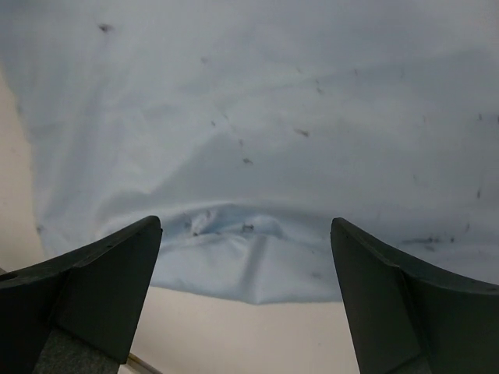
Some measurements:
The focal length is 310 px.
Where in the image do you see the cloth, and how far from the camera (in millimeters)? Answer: (249, 249), 274 millimetres
